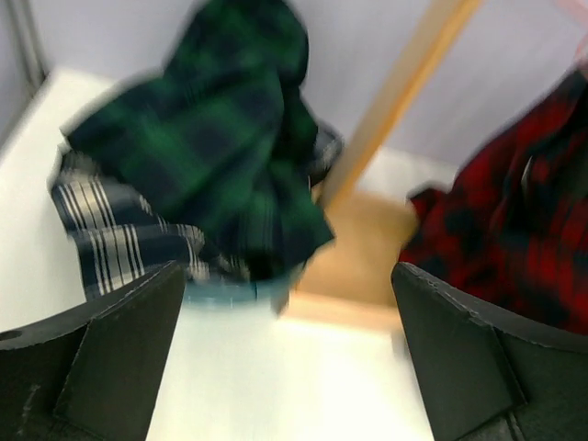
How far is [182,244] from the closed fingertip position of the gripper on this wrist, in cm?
22.5

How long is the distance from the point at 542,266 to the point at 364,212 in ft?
1.094

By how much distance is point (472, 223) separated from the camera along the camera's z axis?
0.520 m

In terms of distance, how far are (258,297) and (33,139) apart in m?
0.423

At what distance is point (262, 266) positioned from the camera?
16.74 inches

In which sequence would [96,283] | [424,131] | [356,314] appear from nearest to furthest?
[96,283] < [356,314] < [424,131]

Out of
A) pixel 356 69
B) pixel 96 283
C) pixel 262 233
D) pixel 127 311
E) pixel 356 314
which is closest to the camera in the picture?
pixel 127 311

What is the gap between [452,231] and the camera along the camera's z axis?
54.6 cm

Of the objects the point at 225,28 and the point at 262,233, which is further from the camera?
the point at 225,28

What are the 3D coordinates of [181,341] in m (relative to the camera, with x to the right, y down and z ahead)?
(-0.139, 0.144, 0.436)

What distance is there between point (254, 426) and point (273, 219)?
240mm

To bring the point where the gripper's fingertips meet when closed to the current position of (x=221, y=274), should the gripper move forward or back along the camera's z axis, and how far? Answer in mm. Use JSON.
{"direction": "forward", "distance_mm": 252}

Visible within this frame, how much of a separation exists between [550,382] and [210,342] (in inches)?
17.02

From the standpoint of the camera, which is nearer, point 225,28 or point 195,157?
point 195,157

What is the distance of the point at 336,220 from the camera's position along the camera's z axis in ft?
2.098

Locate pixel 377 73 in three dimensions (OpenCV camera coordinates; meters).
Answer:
(0.153, -0.280, 0.666)

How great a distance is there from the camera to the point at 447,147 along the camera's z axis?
838 mm

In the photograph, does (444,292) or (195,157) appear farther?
(195,157)

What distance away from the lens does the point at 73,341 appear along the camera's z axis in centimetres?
7.4

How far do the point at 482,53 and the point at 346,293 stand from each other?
50.1 centimetres

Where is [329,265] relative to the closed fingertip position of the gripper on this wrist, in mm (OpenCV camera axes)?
(57, 47, 428)

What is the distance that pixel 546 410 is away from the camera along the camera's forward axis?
6.3 centimetres

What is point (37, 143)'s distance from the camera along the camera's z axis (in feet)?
1.732

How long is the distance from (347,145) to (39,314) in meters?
0.405

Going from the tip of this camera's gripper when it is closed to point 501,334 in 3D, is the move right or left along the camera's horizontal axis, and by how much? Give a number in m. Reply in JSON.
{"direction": "right", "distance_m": 0.046}

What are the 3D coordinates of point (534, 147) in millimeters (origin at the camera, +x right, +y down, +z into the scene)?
(291, -93, 432)

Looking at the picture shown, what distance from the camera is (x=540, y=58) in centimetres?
65.9
